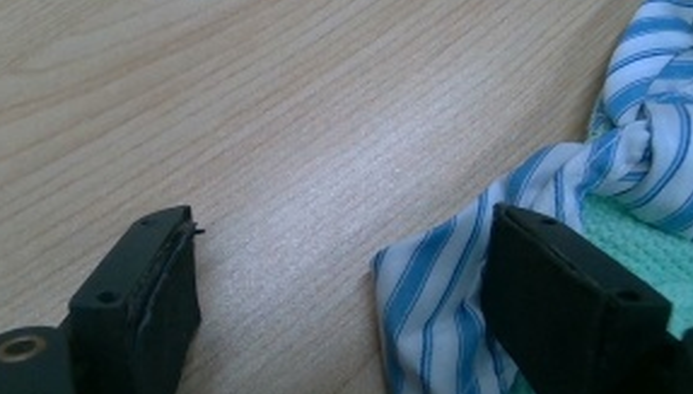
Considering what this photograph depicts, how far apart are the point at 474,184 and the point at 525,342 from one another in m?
0.048

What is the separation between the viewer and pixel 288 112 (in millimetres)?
121

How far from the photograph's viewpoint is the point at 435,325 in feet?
0.317

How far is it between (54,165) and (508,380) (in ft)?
0.327

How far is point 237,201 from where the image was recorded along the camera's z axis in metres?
0.112

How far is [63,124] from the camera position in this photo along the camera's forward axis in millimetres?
111

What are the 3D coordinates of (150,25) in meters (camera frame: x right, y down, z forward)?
(-0.047, -0.042, 0.124)

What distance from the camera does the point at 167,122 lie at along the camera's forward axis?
11.6 centimetres

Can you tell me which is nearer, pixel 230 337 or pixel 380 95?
pixel 230 337

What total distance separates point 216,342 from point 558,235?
6.5 cm

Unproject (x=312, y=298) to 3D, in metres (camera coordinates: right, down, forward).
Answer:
(-0.007, 0.021, 0.107)

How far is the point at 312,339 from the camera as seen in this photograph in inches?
4.11

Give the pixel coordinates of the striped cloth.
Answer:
[450, 325]

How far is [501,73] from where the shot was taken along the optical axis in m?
0.134

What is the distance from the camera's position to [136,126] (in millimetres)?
114

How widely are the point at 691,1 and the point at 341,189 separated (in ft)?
0.320

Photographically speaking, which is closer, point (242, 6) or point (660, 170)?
point (660, 170)
